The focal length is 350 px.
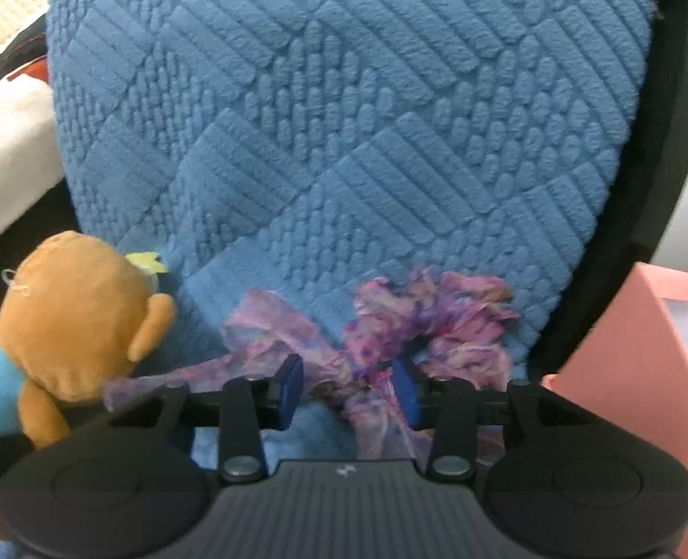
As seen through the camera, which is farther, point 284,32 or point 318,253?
point 318,253

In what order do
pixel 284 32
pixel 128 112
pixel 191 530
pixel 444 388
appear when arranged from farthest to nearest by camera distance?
pixel 128 112
pixel 284 32
pixel 444 388
pixel 191 530

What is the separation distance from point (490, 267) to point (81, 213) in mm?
277

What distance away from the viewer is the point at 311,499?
0.157 ft

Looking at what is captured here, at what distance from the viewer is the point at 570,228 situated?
0.142 meters

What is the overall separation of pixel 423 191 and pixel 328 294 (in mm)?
82

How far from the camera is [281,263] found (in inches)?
8.18

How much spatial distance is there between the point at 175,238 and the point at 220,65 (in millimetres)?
118

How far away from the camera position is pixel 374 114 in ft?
0.480

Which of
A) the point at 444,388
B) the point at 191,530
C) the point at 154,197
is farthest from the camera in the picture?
the point at 154,197

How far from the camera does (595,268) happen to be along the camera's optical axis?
14.1cm

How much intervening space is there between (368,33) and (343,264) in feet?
0.395

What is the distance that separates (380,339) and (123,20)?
221 mm

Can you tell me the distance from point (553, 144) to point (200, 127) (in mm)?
172

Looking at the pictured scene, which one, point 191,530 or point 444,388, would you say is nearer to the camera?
point 191,530

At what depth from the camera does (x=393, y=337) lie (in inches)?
6.50

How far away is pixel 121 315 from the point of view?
0.466 ft

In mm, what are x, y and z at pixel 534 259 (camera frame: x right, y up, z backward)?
(94, 10, -158)

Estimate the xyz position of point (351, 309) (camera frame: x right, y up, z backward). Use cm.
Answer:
(0.4, -1.7, -20.4)

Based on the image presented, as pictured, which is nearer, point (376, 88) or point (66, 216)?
point (376, 88)

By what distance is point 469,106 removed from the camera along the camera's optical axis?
0.435ft

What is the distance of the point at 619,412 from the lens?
0.351 ft

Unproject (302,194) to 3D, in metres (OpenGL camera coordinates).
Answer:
(-0.022, 0.045, -0.184)
